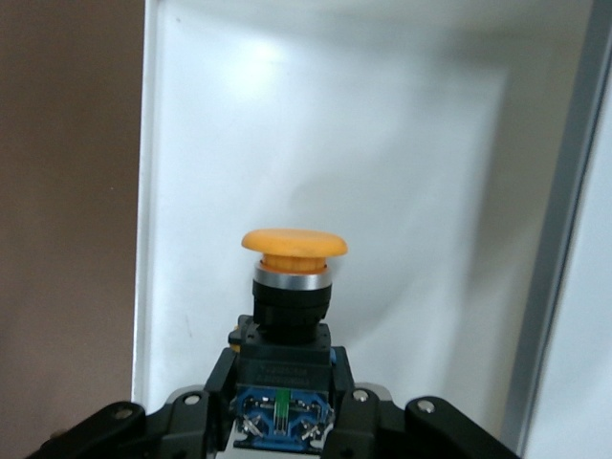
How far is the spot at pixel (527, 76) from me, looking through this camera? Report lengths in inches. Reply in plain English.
Estimated at 6.9 in.
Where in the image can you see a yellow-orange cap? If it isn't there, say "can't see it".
(292, 243)
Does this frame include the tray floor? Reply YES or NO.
YES
